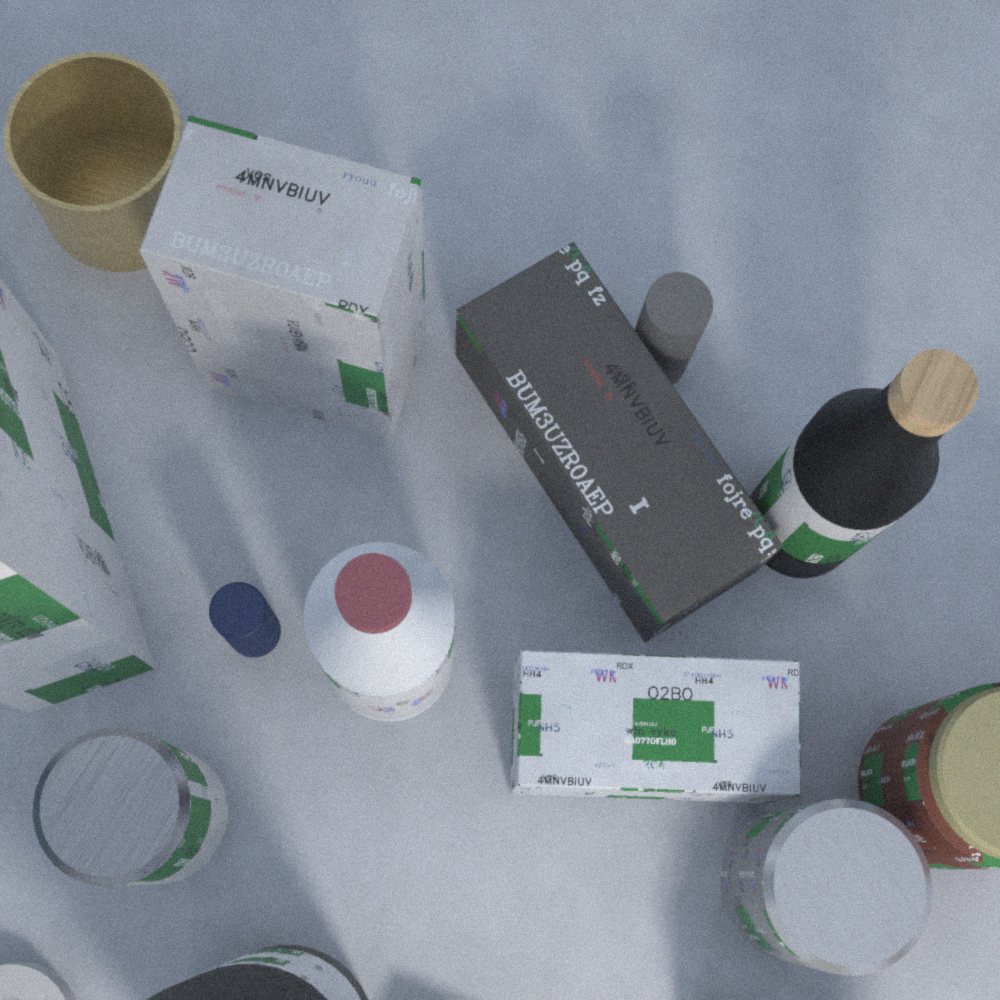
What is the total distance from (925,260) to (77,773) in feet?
1.721

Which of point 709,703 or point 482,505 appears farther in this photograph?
point 482,505

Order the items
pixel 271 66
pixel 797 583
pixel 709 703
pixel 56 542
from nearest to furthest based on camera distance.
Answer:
pixel 56 542
pixel 709 703
pixel 797 583
pixel 271 66

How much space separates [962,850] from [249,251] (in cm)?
40.1

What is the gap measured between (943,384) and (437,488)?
0.991 feet

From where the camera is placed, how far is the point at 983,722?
649mm

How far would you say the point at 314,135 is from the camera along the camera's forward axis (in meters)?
0.839

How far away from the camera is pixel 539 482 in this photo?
31.22 inches

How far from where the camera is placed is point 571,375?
2.417ft

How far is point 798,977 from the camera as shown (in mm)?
739

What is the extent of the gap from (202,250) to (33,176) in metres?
0.218

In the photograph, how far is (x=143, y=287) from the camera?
2.668ft

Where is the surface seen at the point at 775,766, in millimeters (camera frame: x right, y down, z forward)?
(126, 122, 686)

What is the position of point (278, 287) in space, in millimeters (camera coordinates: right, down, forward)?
(-92, -88, 621)

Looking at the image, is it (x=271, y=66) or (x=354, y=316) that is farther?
(x=271, y=66)

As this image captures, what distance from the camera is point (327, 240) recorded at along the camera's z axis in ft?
2.055

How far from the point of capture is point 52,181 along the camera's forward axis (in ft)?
2.696
